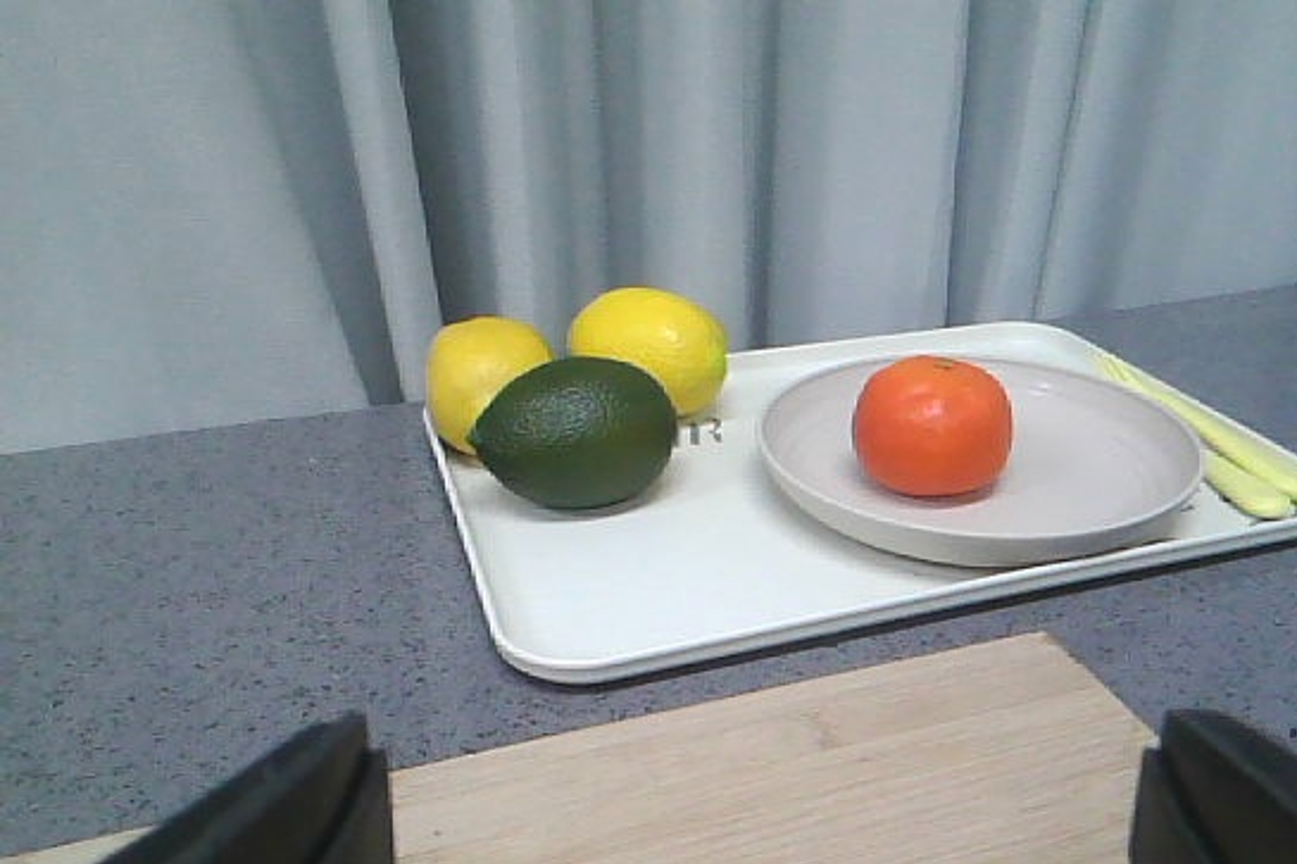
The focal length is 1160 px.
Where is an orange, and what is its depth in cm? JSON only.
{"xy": [934, 422], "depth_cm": 48.5}
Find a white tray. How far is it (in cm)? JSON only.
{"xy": [705, 570], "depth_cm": 46.7}
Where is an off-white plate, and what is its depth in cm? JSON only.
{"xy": [1103, 470], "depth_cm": 55.6}
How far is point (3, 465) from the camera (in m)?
0.55
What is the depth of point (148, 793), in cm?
35.3
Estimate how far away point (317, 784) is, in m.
0.09
